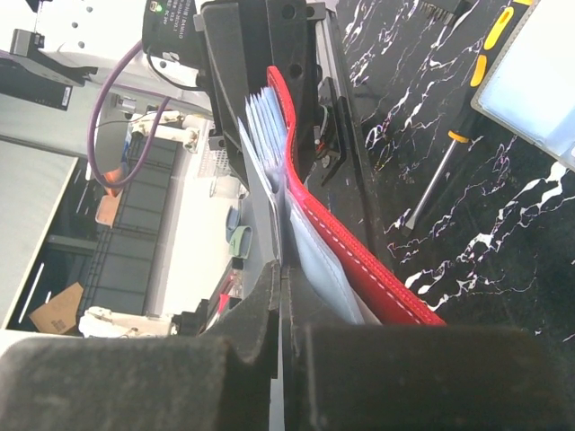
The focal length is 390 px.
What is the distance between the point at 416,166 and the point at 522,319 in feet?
0.58

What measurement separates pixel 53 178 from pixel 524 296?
3355 millimetres

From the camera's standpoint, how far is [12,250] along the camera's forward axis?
8.433 ft

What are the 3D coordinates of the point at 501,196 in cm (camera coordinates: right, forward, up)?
(15.2, 27.3, 1.4)

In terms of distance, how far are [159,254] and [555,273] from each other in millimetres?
2488

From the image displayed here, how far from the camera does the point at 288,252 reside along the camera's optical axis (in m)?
0.13

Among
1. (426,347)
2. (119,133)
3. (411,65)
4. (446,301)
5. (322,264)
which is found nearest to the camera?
(426,347)

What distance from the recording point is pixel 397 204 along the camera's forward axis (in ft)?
1.29

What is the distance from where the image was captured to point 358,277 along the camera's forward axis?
0.11 metres

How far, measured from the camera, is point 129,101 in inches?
42.58

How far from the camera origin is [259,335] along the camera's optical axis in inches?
3.02

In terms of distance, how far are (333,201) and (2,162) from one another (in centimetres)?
323.9

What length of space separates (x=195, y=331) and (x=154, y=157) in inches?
83.16

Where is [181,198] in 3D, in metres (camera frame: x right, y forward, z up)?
(-0.755, 2.791, 0.119)

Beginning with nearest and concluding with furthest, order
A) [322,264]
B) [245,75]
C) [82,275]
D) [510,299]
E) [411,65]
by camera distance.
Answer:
1. [322,264]
2. [245,75]
3. [510,299]
4. [411,65]
5. [82,275]

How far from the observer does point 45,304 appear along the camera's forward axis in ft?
7.73

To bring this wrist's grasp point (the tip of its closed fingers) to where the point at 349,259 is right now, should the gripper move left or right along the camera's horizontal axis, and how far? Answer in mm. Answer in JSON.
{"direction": "right", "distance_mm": 25}

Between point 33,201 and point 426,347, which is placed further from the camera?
point 33,201

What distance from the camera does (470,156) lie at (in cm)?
31.2

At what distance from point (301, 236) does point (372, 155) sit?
364mm

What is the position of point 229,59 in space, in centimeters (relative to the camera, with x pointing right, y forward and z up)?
(-3.3, 22.1, 8.8)

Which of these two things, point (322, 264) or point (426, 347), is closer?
point (426, 347)

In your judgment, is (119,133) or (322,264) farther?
(119,133)

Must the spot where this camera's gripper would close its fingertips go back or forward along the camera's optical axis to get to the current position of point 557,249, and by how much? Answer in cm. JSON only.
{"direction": "forward", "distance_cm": 7.9}

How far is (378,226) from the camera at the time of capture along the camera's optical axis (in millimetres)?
420

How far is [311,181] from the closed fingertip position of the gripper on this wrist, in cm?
49.1

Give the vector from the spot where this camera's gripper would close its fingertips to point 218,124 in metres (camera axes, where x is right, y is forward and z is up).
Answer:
(-0.039, 0.114, 0.080)
